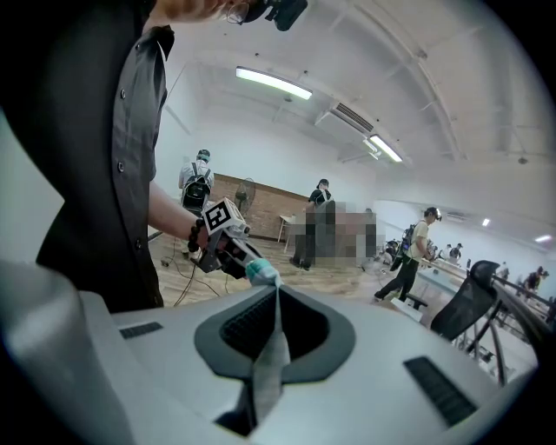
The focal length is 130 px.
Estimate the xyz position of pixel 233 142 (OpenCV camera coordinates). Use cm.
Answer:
(-101.3, -169.7, 260.3)

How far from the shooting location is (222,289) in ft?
4.261

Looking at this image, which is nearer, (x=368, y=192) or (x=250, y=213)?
(x=250, y=213)

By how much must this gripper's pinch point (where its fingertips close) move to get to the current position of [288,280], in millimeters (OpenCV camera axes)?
(162, 866, 1723)

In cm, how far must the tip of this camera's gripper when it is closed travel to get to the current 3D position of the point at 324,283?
220.6

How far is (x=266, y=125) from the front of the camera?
2692 millimetres

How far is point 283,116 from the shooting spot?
2566 millimetres

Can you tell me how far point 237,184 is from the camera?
2882 mm

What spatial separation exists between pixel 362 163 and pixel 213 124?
4.342 metres

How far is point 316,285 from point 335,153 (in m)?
3.377

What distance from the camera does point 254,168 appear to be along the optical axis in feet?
9.431

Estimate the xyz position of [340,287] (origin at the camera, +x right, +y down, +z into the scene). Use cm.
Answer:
(101.7, 113.4, 189.0)

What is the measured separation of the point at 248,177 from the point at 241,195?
0.596 meters

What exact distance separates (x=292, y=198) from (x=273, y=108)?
89.89 inches

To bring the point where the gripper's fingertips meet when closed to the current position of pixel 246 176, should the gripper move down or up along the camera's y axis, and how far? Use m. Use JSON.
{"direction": "up", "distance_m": 1.013}

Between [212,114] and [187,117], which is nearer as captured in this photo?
[187,117]

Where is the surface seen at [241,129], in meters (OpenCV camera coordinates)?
(-0.830, -2.018, 2.578)

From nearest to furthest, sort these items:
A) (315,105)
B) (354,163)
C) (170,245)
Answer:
(170,245) → (315,105) → (354,163)

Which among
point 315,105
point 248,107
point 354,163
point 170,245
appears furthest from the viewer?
point 354,163

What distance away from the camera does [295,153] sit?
9.960 ft

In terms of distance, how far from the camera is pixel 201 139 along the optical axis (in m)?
2.372

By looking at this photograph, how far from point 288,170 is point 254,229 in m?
1.702

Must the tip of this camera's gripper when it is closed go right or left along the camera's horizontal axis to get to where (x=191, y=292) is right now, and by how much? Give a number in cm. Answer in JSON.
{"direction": "left", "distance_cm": 89.2}

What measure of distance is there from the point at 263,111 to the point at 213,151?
4.969 feet

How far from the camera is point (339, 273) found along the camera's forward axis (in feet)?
7.813

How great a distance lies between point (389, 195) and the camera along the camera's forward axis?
3.352 meters
